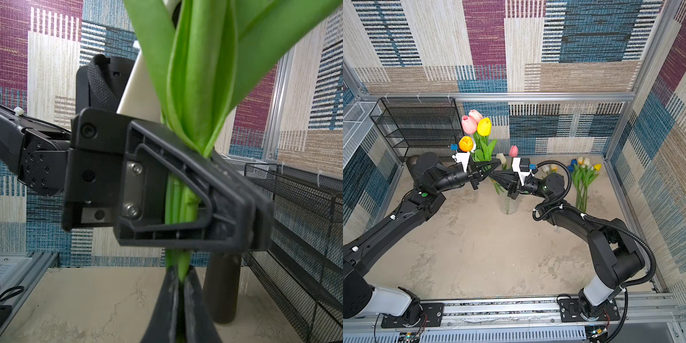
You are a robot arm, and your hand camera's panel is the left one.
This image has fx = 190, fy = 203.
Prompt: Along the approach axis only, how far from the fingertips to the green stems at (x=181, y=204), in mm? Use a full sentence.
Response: Ignoring sideways offset, the green stems at (x=181, y=204) is ahead of the fingertips along the gripper's axis by 6 mm.

